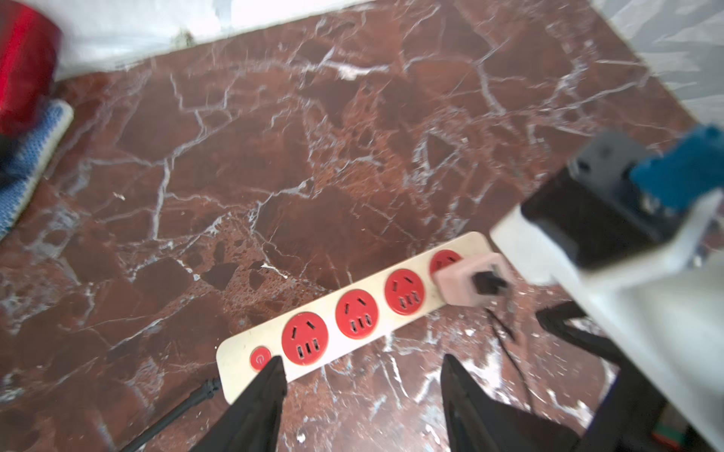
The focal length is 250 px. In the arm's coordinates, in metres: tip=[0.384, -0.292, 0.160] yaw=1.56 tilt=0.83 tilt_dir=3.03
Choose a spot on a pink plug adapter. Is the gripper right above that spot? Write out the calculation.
Pink plug adapter: at (453, 278)
Where the gripper would land: (344, 345)
Error right in the image ≈ 0.078 m
Error up in the image ≈ 0.044 m
Image right, in the arm's axes = (cos(yaw), sin(yaw)) = (cos(1.56), sin(1.56)) = (0.011, 1.000)
Image up, in the arm's axes = (-sin(yaw), cos(yaw)) = (-1.000, 0.011)
Move = error right × image right + error up × image up = 0.078 × (0.011, 1.000) + 0.044 × (-1.000, 0.011) = (-0.043, 0.078) m
Goal = tip + move = (0.384, -0.292) + (-0.043, 0.078) = (0.341, -0.214) m
Length of the move = √((-0.043)² + 0.078²) = 0.089 m
Lined up (within 0.02 m)? 0.089 ≥ 0.02, so no
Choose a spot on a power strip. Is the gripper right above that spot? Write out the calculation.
Power strip: at (245, 352)
Where the gripper would land: (344, 345)
Error right in the image ≈ -0.076 m
Error up in the image ≈ -0.005 m
Image right, in the arm's axes = (cos(yaw), sin(yaw)) = (cos(1.56), sin(1.56)) = (0.011, 1.000)
Image up, in the arm's axes = (-sin(yaw), cos(yaw)) = (-1.000, 0.011)
Move = error right × image right + error up × image up = -0.076 × (0.011, 1.000) + (-0.005) × (-1.000, 0.011) = (0.004, -0.076) m
Goal = tip + move = (0.384, -0.292) + (0.004, -0.076) = (0.388, -0.368) m
Length of the move = √(0.004² + (-0.076)²) = 0.076 m
Lined up (within 0.02 m)? 0.076 ≥ 0.02, so no
